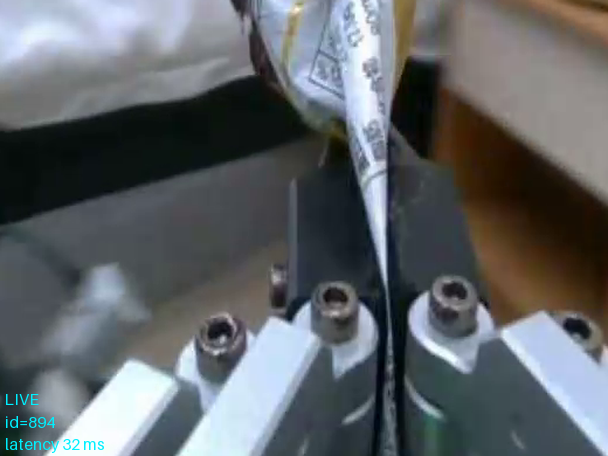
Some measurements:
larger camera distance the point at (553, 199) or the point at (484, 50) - The point at (553, 199).
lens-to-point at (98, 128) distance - 815 mm.
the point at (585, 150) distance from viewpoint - 756 mm.
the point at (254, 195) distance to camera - 1021 mm.
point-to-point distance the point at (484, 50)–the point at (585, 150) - 198 mm.
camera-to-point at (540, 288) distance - 966 mm.
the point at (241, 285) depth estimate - 1039 mm.
